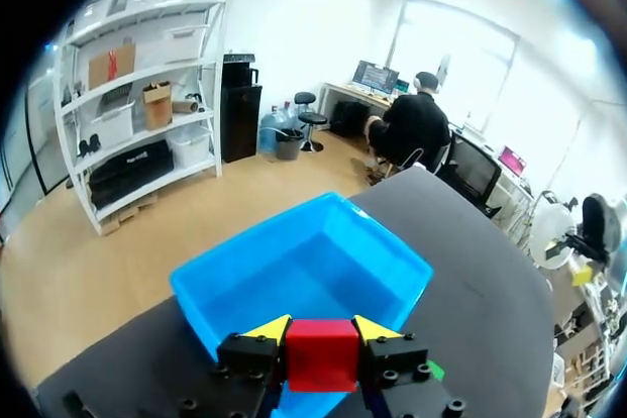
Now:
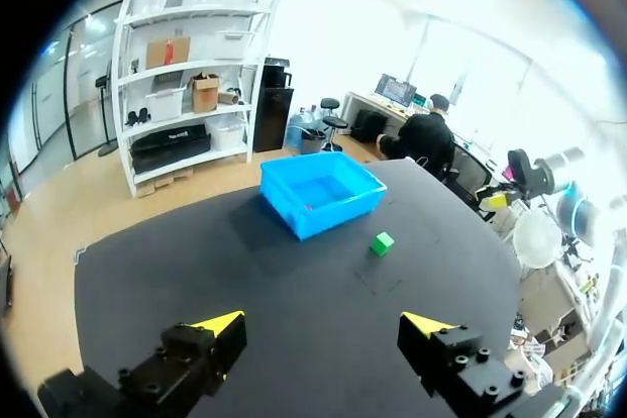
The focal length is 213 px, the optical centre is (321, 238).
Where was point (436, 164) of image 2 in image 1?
[431, 152]
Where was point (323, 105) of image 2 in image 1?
[297, 100]
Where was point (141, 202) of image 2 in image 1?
[109, 240]
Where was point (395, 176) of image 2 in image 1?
[410, 201]
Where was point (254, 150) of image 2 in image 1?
[225, 161]
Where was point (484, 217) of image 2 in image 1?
[490, 214]
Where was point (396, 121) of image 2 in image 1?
[379, 110]
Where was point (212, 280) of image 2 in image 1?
out of view
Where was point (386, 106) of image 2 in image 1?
[366, 95]
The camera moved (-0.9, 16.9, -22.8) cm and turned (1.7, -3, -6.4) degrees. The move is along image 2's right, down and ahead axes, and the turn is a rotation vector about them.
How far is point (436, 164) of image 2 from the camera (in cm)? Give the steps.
Same point in image 1: (431, 152)
Lens distortion: too large to triangulate
Depth ≈ 168.1 cm
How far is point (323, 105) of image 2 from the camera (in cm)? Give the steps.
Same point in image 1: (297, 100)
Lens distortion: too large to triangulate
Depth ≈ 207.9 cm
